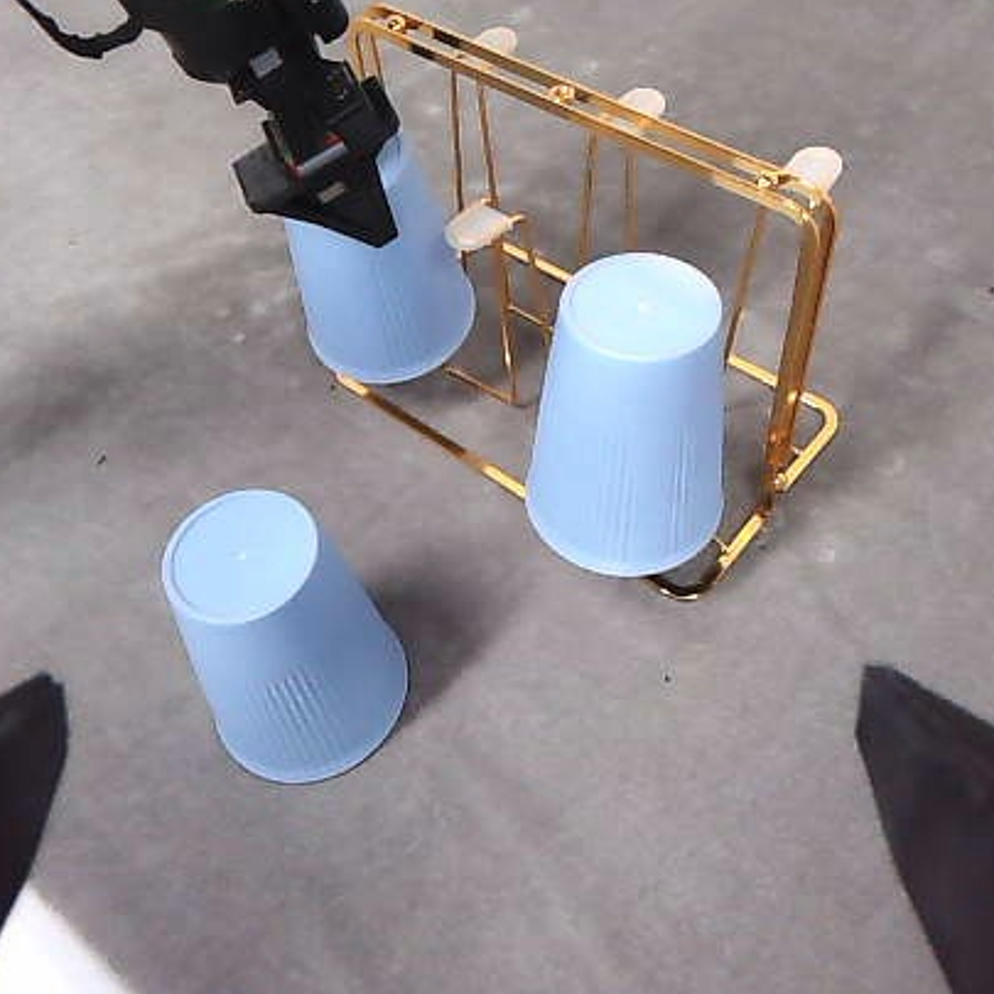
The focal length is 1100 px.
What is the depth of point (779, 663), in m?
0.453
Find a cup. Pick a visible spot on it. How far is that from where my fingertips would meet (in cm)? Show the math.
Where the fingertips would meet: pixel (470, 706), depth ~ 12.3 cm
Cup: pixel (303, 671), depth ~ 39.8 cm
Ahead = object depth - fingertip depth = 39.8 - 12.3 = 27.5 cm
Right of the fingertips ~ -5.8 cm
Down from the fingertips ~ 5.3 cm
Distance = sqrt(ahead**2 + right**2 + down**2) = sqrt(27.5**2 + (-5.8)**2 + 5.3**2) = 28.6 cm
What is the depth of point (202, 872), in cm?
42.9
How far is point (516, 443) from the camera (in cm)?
54.0
